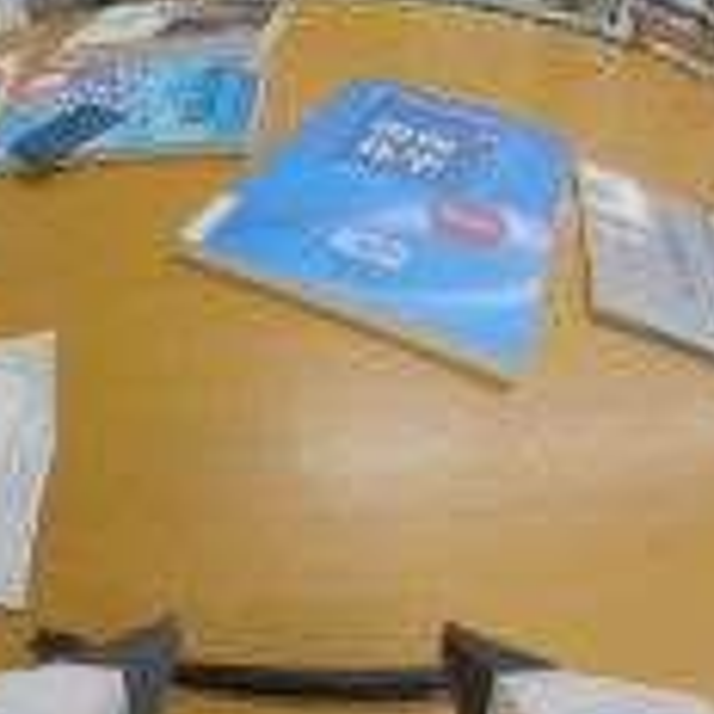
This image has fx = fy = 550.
### Point to a blue book.
x=390, y=212

### Locate a wooden table and estimate the distance from the camera (m).
x=384, y=489, 0.23 m

